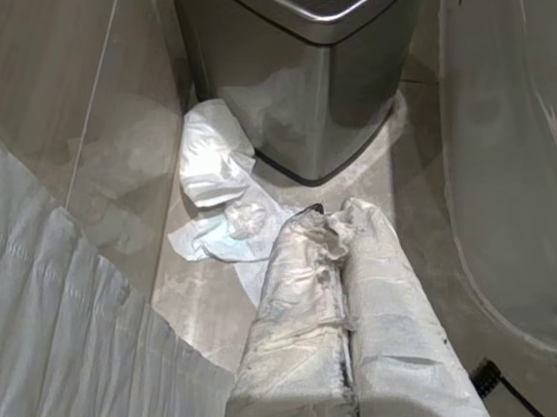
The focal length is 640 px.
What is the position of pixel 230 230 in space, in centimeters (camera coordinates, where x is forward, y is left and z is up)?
(77.2, 5.4, -2.6)

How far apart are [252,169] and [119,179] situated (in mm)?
227

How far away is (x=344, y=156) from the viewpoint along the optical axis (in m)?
0.803

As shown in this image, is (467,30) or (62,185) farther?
(467,30)

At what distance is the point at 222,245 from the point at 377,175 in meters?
0.222

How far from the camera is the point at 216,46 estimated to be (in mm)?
670

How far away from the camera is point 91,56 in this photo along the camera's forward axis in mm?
513

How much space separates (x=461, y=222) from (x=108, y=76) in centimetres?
46.2

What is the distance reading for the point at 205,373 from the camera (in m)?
0.566

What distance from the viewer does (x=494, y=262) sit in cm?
74.2

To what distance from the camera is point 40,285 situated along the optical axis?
0.235 meters

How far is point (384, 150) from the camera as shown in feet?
2.784

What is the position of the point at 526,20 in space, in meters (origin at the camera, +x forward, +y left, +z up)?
(0.444, -0.170, 0.127)

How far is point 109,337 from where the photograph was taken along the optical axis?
315 millimetres

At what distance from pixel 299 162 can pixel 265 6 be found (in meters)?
0.243

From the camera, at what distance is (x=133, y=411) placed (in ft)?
1.198

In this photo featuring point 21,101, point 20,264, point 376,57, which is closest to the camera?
point 20,264

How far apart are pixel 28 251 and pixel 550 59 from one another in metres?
0.330

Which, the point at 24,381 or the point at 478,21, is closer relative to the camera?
the point at 24,381

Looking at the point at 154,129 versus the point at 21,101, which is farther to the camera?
the point at 154,129

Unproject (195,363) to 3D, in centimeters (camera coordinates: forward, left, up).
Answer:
(52.6, 6.7, -12.9)

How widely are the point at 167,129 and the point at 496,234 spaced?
397mm

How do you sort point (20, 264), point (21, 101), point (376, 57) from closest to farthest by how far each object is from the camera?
point (20, 264), point (21, 101), point (376, 57)
